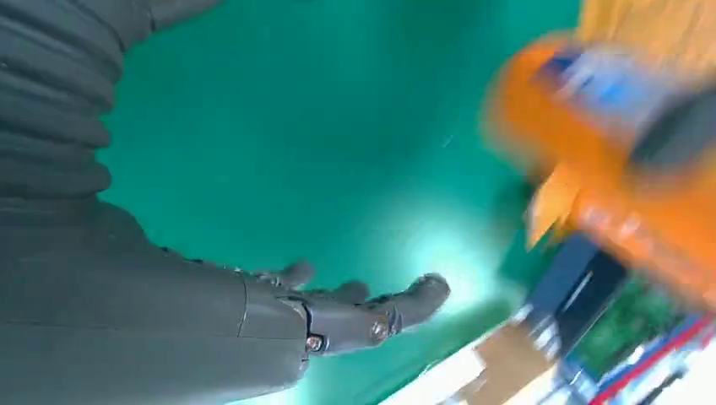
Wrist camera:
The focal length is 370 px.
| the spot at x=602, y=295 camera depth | 25in |
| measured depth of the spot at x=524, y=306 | 31in |
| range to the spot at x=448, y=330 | 27in |
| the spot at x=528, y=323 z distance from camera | 31in |
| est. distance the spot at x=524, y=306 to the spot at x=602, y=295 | 7in |
